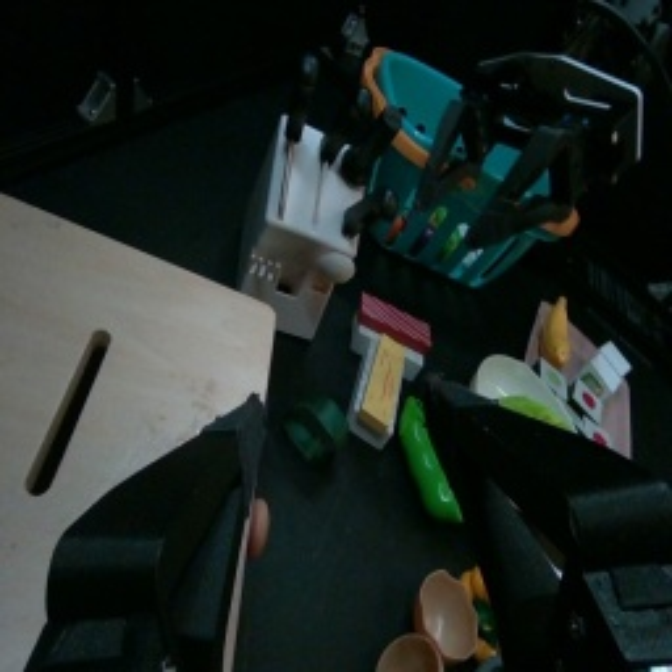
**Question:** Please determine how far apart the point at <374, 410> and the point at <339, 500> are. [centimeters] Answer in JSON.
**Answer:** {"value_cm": 6.1}

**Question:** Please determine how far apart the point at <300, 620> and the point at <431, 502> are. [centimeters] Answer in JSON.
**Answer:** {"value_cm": 12.5}

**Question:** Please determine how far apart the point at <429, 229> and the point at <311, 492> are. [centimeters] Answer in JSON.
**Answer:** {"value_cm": 28.9}

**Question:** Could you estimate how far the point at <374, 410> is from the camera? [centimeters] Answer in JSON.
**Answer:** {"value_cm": 34.4}

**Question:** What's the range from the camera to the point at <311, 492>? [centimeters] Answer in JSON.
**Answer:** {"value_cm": 32.2}

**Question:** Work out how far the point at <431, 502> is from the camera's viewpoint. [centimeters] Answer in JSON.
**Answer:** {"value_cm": 33.5}

